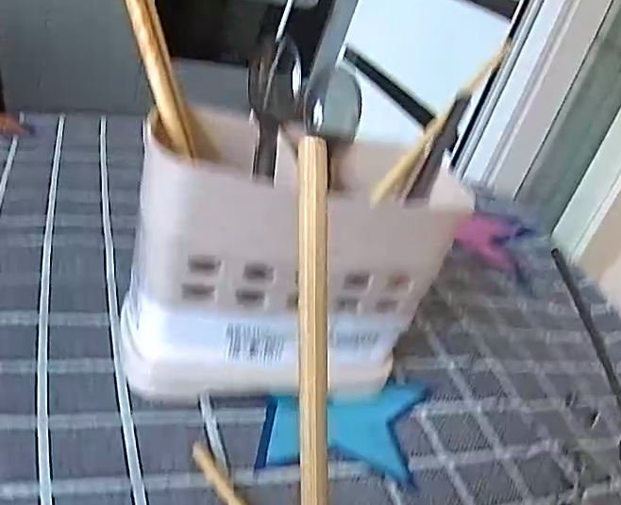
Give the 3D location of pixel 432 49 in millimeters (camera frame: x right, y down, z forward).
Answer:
(244, -431, 1145)

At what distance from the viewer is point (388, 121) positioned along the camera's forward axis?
1.285 metres

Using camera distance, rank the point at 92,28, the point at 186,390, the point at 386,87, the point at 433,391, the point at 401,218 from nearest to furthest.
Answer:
the point at 401,218 → the point at 186,390 → the point at 433,391 → the point at 386,87 → the point at 92,28

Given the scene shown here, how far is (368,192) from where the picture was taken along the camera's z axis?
0.325 metres

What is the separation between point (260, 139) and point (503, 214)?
451 mm

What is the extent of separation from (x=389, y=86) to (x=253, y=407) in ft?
3.687

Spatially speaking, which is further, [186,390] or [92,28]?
[92,28]

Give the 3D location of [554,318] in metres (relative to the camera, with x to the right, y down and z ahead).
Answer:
(0.219, 0.051, 0.491)

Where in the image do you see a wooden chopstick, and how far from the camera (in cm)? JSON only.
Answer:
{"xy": [312, 361], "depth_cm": 11.8}

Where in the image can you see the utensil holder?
[292, 285]

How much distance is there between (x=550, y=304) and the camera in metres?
0.511

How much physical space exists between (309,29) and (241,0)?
0.851ft

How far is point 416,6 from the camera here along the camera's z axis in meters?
1.213

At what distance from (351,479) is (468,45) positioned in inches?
37.53

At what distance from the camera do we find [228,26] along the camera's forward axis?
1876mm

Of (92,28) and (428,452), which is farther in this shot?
(92,28)

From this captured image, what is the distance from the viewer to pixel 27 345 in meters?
0.292

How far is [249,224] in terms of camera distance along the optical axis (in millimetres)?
243

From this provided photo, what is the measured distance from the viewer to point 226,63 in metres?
1.953
